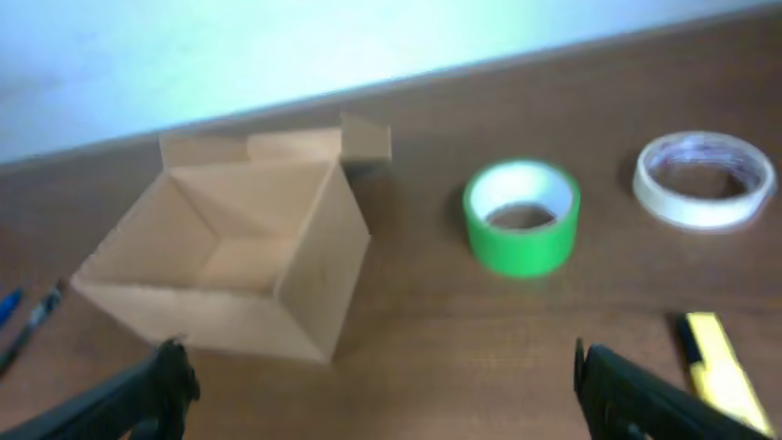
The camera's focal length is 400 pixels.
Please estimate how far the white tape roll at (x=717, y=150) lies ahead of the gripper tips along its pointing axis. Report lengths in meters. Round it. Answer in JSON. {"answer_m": 0.27}
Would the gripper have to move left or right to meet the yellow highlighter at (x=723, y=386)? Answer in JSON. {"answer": "right"}
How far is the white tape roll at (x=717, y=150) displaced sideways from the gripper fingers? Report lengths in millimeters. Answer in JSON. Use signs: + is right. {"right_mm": 285}
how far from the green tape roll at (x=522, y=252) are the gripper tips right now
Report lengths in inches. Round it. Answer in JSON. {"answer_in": 9}
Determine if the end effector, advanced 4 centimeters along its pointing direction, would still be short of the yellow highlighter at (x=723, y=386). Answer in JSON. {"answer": true}
